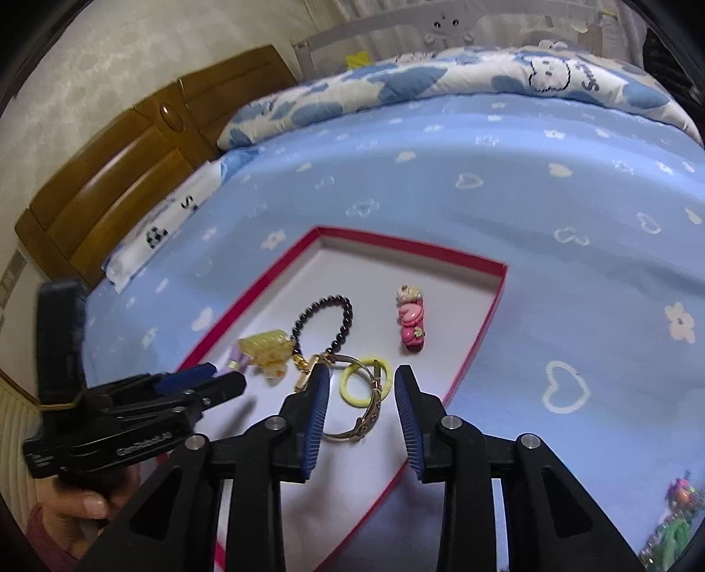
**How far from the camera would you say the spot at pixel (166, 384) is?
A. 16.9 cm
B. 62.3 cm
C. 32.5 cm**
A

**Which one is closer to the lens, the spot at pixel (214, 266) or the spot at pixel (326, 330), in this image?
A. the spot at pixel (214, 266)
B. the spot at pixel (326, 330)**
B

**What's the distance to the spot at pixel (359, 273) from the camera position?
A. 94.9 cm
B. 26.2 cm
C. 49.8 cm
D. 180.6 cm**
B

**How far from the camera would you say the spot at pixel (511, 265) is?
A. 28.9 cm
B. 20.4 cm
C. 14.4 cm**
B

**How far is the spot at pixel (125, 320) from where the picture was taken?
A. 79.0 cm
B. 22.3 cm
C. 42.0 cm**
C

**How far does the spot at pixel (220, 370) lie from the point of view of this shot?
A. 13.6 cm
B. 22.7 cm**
B

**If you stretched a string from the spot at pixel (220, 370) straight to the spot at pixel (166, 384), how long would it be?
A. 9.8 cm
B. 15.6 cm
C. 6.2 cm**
C

